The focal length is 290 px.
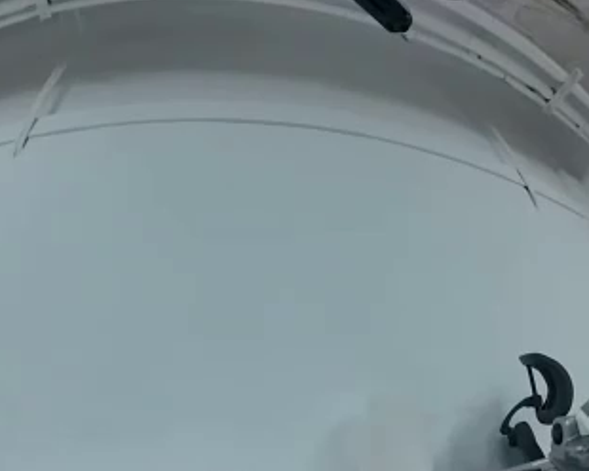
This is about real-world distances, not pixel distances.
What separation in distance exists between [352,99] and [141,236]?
1.344 metres

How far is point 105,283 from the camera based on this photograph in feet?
2.161

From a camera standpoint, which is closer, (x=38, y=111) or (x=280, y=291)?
(x=280, y=291)

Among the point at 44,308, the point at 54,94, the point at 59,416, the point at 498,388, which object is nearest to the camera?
the point at 59,416

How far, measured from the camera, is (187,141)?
3.435ft

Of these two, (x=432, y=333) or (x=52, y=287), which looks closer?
(x=52, y=287)

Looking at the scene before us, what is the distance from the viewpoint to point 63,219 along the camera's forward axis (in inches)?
29.38

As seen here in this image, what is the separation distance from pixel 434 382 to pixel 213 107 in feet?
4.207

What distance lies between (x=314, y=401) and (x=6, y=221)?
1.122 m

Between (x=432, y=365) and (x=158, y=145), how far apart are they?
1164 mm

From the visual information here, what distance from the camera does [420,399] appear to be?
2.296ft

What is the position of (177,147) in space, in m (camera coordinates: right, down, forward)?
(-0.404, -0.338, 1.020)

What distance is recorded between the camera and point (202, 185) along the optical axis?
932 millimetres

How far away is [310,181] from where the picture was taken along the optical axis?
3.464 ft

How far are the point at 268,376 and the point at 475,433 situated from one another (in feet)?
2.227

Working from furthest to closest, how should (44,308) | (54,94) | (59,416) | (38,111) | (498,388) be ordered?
(54,94)
(38,111)
(498,388)
(44,308)
(59,416)

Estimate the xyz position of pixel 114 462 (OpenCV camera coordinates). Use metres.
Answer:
(-0.389, 0.481, 0.411)

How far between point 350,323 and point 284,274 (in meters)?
0.230

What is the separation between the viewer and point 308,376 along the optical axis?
2.143ft

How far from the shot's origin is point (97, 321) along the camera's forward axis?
0.594 metres

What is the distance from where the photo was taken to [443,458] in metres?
0.620

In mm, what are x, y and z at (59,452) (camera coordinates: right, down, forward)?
(-530, 462, 380)
